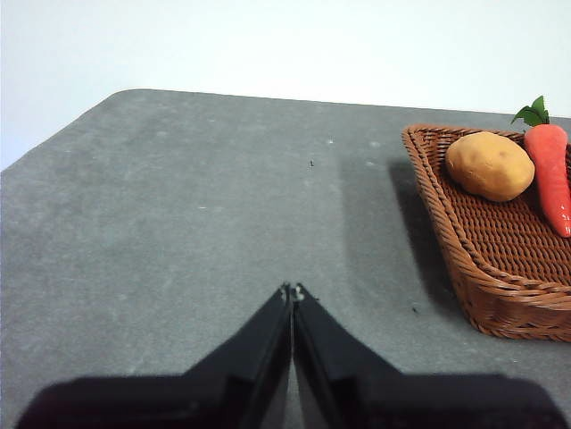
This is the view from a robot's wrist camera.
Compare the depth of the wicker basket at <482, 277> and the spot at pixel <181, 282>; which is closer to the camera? The wicker basket at <482, 277>.
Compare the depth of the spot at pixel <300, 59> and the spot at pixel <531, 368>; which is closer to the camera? The spot at pixel <531, 368>.
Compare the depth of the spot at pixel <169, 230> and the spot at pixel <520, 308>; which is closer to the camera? The spot at pixel <520, 308>.
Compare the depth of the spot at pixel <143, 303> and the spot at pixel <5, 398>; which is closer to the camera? The spot at pixel <5, 398>.
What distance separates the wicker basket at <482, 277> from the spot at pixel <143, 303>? 22.7 cm.
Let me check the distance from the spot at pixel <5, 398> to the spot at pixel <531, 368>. 31.3 cm.
